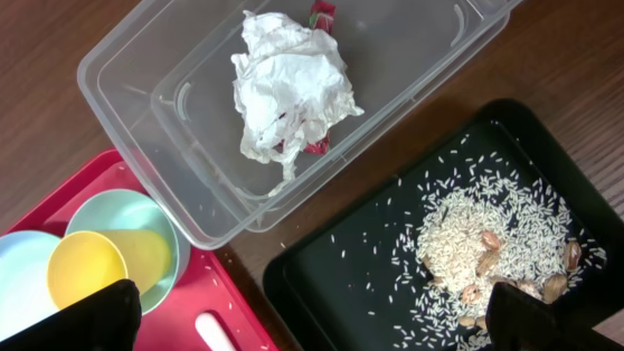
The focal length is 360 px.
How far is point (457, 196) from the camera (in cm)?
33.3
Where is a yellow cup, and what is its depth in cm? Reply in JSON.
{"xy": [104, 256], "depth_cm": 32.7}
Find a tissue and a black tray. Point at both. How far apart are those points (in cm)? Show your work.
Tissue: pixel (292, 86), depth ≈ 31.3 cm
Black tray: pixel (320, 296), depth ≈ 35.1 cm
Offset in the image plane ≈ 19.7 cm
Depth offset = 35.1 − 31.3 = 3.8 cm
Distance = √(offset in the image plane² + depth offset²) = √(19.7² + 3.8²) = 20.1 cm
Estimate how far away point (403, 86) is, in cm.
34.2
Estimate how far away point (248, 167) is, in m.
0.361
